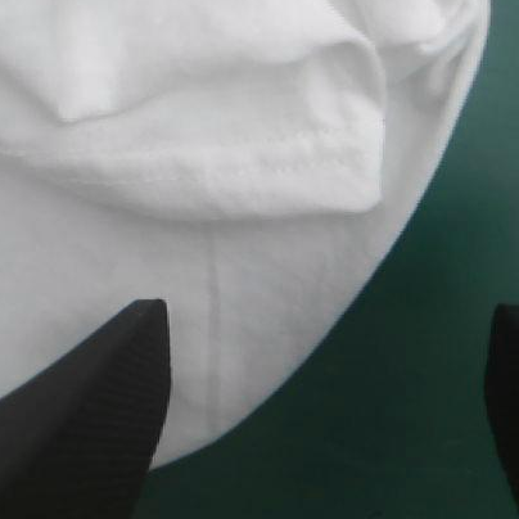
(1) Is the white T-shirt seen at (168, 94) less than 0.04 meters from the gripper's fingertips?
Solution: nope
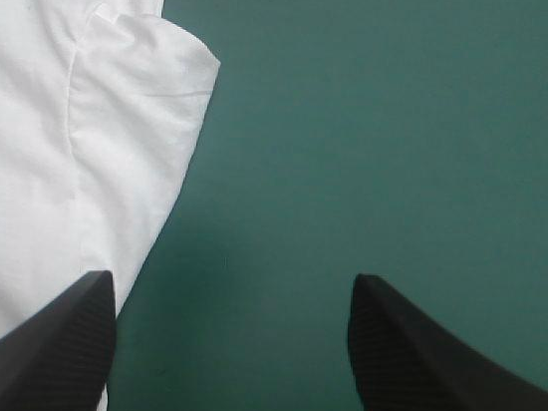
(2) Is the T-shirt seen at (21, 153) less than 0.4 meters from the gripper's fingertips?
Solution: yep
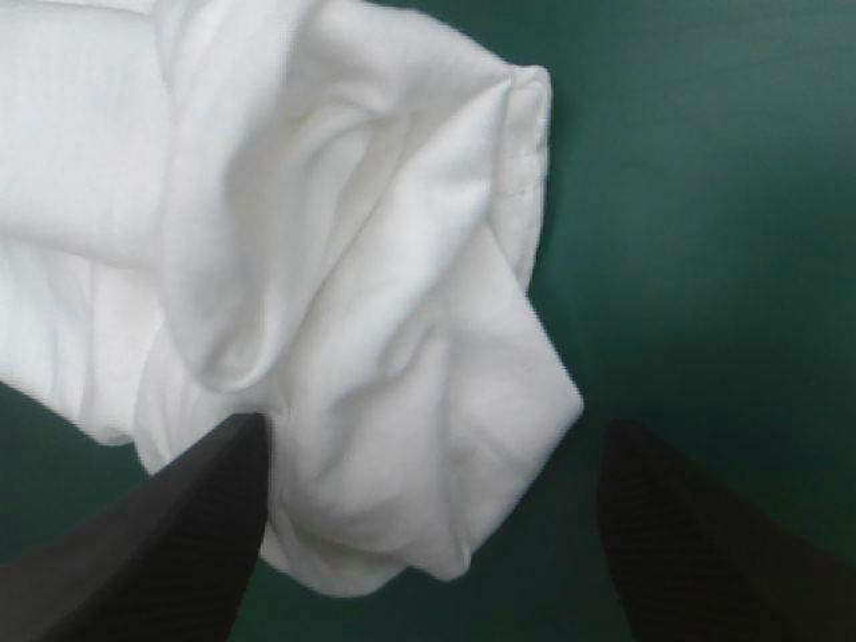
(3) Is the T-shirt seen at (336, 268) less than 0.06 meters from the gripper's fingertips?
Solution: yep
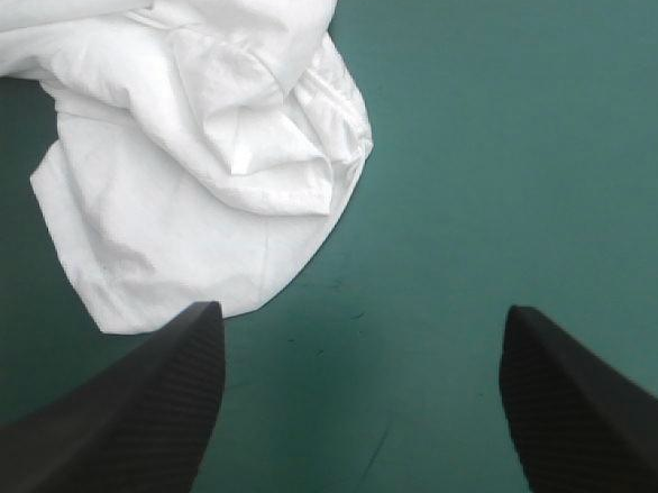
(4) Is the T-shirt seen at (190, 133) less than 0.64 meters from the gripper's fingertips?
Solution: yep
